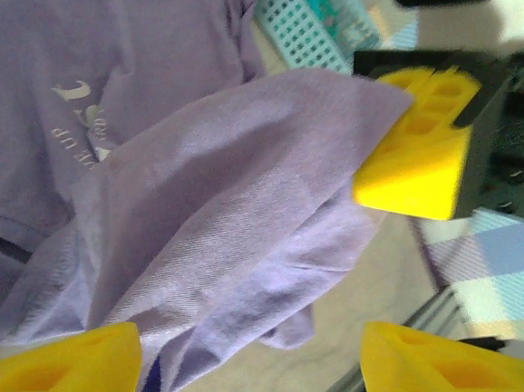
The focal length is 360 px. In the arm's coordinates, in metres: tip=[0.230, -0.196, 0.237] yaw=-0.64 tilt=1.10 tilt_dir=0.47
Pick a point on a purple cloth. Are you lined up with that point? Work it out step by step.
Purple cloth: pixel (218, 221)
Going straight down, the gripper lands at: (40, 369)
Error right in the image ~ -0.006 m (as if seen from straight overhead; perspective puts the point's pixel right of the landing spot)
Error up in the image ~ 0.035 m
Image right, in the arm's axes = (cos(yaw), sin(yaw)) = (cos(-0.64), sin(-0.64)) = (0.802, -0.597)
Image up, in the arm's axes = (-sin(yaw), cos(yaw)) = (0.597, 0.802)
Move = error right * image right + error up * image up = -0.006 * (0.802, -0.597) + 0.035 * (0.597, 0.802) = (0.016, 0.032) m
New position = tip + move = (0.230, -0.196) + (0.016, 0.032) = (0.246, -0.164) m
Length of the move = sqrt(0.016**2 + 0.032**2) = 0.036 m
Lined up (within 0.02 m)? 0.036 >= 0.02, so no
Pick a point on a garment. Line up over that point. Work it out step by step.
Garment: pixel (72, 70)
Going straight down, the gripper lands at: (40, 369)
Error right in the image ~ -0.034 m (as if seen from straight overhead; perspective puts the point's pixel right of the landing spot)
Error up in the image ~ 0.244 m
Image right, in the arm's axes = (cos(yaw), sin(yaw)) = (cos(-0.64), sin(-0.64)) = (0.802, -0.597)
Image up, in the arm's axes = (-sin(yaw), cos(yaw)) = (0.597, 0.802)
Move = error right * image right + error up * image up = -0.034 * (0.802, -0.597) + 0.244 * (0.597, 0.802) = (0.118, 0.216) m
New position = tip + move = (0.230, -0.196) + (0.118, 0.216) = (0.348, 0.020) m
Length of the move = sqrt(0.118**2 + 0.216**2) = 0.246 m
Already lined up (within 0.02 m)? 0.246 >= 0.02, so no
